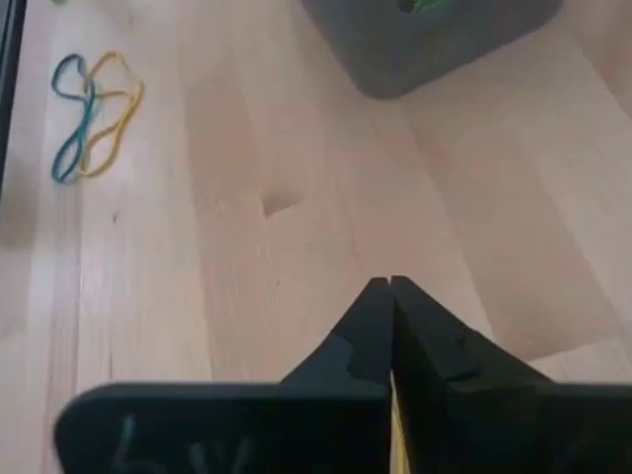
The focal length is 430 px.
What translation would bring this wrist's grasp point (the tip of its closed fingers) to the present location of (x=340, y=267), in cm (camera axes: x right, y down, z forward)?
(-0.5, -0.2, 11.0)

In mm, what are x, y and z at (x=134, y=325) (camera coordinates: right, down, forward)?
(-106, 52, 258)

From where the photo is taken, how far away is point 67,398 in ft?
0.847

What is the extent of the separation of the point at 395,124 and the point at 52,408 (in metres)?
0.259

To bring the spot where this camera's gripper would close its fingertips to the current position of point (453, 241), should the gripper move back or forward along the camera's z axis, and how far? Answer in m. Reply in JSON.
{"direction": "forward", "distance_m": 0.091}

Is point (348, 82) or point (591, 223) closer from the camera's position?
point (591, 223)

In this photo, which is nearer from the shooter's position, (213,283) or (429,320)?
(429,320)

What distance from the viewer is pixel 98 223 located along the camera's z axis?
30.3 centimetres

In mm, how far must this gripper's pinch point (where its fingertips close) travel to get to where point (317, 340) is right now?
107

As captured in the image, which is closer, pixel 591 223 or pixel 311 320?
pixel 591 223

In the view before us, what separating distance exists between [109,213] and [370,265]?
19.3cm

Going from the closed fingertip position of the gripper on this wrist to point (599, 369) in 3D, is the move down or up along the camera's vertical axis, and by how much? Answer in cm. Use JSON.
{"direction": "down", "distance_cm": 3.3}

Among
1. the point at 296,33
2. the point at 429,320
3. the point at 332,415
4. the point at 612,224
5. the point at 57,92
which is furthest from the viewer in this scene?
the point at 57,92

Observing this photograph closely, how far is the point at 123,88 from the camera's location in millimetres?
351

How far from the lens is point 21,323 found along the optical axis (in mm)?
297

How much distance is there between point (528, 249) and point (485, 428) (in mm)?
157

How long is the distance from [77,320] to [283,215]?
151 mm

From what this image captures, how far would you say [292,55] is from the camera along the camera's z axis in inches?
11.33

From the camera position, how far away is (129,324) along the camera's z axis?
0.259m

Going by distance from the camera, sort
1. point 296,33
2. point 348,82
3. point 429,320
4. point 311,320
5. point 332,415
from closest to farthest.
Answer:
point 332,415, point 429,320, point 311,320, point 348,82, point 296,33

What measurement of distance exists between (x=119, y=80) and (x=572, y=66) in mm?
328

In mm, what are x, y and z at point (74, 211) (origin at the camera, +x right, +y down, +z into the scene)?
(-174, -19, 318)

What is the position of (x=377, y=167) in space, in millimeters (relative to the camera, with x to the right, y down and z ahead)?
(34, -38, 231)

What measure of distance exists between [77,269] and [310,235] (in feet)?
0.557

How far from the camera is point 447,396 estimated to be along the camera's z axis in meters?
0.060

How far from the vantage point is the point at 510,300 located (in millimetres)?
180

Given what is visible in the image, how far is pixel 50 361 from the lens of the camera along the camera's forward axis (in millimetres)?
274
